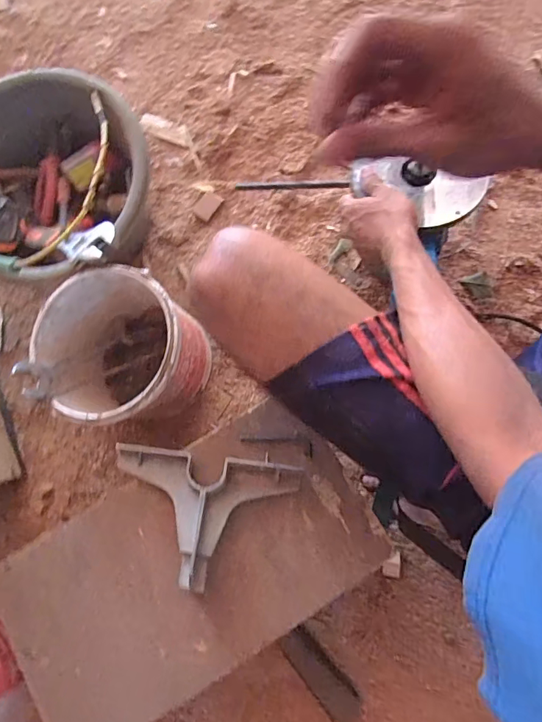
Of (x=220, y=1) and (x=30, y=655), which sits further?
(x=220, y=1)

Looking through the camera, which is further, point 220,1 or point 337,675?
point 220,1

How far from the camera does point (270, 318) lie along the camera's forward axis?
1.276 feet

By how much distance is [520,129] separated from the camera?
0.24 meters

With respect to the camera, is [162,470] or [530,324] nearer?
[162,470]

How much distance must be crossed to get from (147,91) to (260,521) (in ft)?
2.38

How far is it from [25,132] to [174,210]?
0.798ft

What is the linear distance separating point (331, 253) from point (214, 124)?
0.30m

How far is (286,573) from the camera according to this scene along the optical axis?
1.708ft

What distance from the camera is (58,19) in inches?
30.27

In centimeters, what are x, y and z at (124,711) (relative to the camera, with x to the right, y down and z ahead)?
(-15.9, 36.4, 48.9)

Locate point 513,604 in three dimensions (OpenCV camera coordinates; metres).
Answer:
(0.114, 0.116, 0.242)

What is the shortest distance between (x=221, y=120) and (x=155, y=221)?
209mm

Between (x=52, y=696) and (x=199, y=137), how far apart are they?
2.561ft

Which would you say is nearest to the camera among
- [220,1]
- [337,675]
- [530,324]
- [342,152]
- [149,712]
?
[342,152]

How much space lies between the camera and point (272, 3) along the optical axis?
0.78m

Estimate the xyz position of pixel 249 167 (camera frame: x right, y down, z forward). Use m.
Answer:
(-0.041, -0.329, 0.728)

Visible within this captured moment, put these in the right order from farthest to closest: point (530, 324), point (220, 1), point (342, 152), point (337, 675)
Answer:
1. point (220, 1)
2. point (530, 324)
3. point (337, 675)
4. point (342, 152)

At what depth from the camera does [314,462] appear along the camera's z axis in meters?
0.54

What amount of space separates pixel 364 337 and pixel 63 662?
18.63 inches

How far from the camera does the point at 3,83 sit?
53.0 cm

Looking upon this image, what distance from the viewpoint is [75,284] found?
524 millimetres

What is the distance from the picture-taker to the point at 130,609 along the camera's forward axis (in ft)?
1.67
